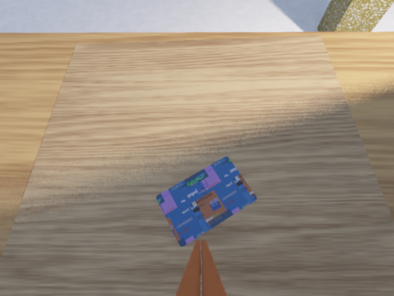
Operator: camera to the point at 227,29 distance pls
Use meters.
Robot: 1.609 m
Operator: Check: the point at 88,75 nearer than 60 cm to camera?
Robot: Yes
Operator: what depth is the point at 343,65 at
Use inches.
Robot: 11.0 in
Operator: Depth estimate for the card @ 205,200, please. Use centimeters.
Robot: 20.8 cm
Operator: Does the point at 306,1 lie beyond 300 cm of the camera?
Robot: No
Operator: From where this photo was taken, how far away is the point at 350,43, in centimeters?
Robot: 29.7 cm
